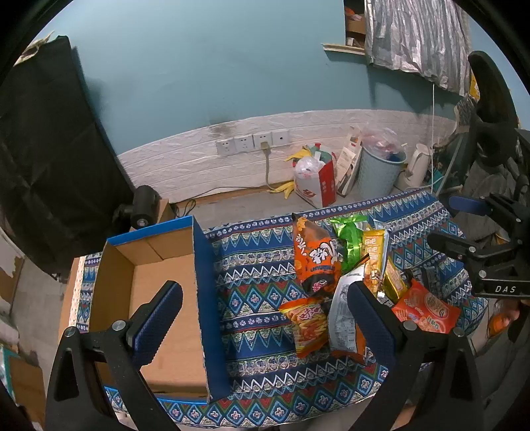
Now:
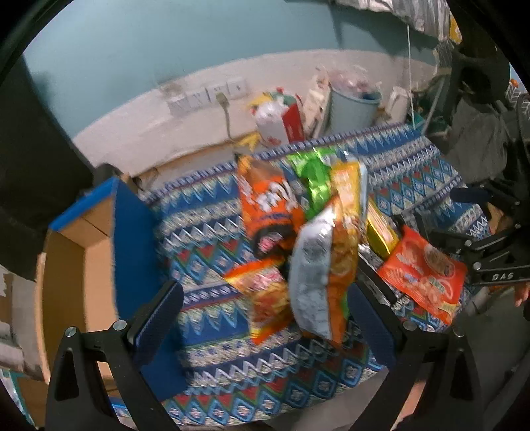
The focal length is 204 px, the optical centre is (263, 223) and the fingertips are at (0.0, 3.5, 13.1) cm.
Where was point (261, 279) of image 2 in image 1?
[308, 311]
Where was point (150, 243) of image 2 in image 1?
[211, 274]
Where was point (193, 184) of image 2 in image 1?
[251, 230]
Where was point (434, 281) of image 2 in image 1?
[431, 320]
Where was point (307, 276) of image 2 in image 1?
[343, 310]
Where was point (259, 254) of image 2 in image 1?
[310, 294]
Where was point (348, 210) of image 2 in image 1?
[373, 266]
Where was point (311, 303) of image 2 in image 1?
[345, 328]
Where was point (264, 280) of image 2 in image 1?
[310, 312]
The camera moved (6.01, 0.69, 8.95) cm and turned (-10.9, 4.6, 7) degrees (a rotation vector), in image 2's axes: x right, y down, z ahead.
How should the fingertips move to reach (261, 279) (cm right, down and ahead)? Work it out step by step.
Same point in image 1: (308, 311)
Lens distortion: too large to triangulate
Depth by eye ≈ 22.7 cm
Right of the camera = (x − centre x) × depth ÷ focal length = (261 − 263) × 22.7 ÷ 204 = -0.2 cm
Down from the camera = (y − centre y) × depth ÷ focal length = (279 − 223) × 22.7 ÷ 204 = 6.2 cm
From the fingertips = (right, down, depth) − fingertips = (-0.2, 6.2, 22.7) − (0.0, 3.5, 13.1) = (-0.2, 2.7, 9.6) cm
Between the fingers? no
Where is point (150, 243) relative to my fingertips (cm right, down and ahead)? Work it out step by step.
Same point in image 1: (211, 274)
Lens distortion: too large to triangulate
Depth by eye ≈ 28.5 cm
Right of the camera ≈ -17.9 cm
Down from the camera ≈ 3.0 cm
From the fingertips = (right, down, depth) − fingertips = (-17.9, 3.0, 28.5) − (0.0, 3.5, 13.1) = (-17.9, -0.5, 15.4) cm
Between the fingers? no
